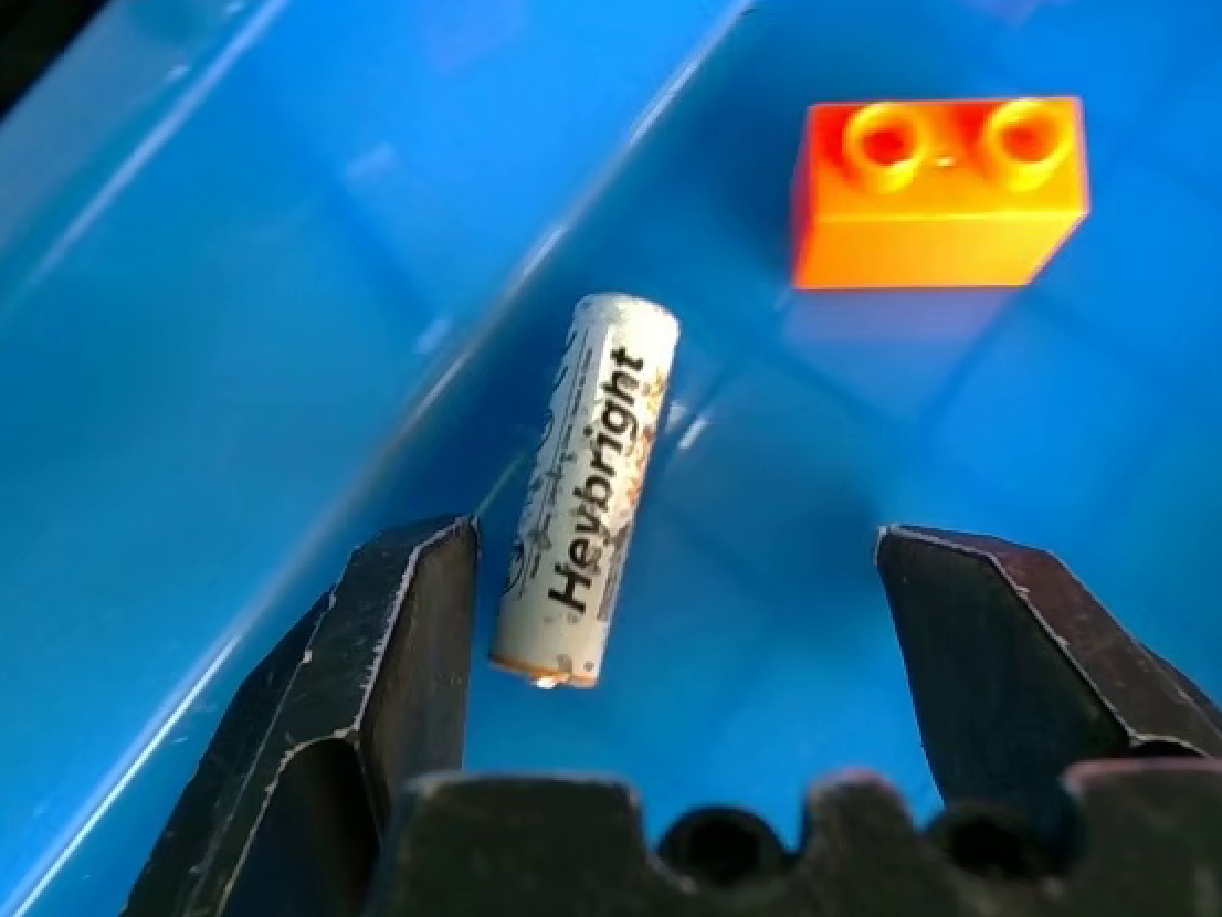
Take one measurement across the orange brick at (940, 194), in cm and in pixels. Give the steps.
Actual size ~ 2.4 cm
Opposite edges: (939, 100), (942, 288)
Size in pixels = sqrt((942 - 939)**2 + (288 - 100)**2) = 188 px
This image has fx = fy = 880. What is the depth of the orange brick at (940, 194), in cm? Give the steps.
Distance = focal length * actual size / size in pixels = 880 * 2.4 / 188 = 11.2 cm
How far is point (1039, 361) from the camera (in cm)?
11.9
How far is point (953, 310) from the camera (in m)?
0.122
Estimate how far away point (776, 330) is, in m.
0.123
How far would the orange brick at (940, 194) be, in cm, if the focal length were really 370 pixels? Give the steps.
Distance = focal length * actual size / size in pixels = 370 * 2.4 / 188 = 4.7 cm
